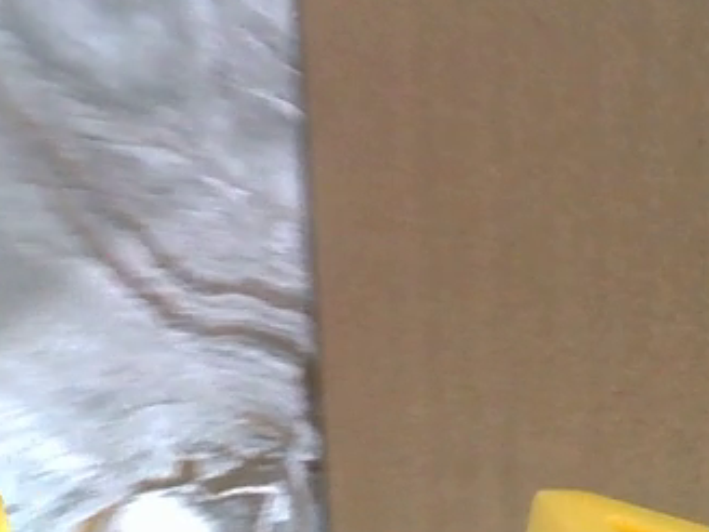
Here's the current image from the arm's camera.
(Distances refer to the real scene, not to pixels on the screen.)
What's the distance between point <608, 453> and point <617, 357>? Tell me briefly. About 0.014 m apart.
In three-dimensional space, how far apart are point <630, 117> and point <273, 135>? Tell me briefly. About 0.055 m apart.
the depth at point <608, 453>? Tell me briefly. Roughly 0.130 m from the viewpoint.
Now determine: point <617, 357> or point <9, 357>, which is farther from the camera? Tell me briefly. Point <617, 357>, I'd say.
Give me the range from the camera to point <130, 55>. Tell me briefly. Estimated at 0.115 m.
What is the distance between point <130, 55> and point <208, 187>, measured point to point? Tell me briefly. 0.024 m
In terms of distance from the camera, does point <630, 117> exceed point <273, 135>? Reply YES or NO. NO
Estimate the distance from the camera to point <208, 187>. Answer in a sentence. That's 0.130 m.
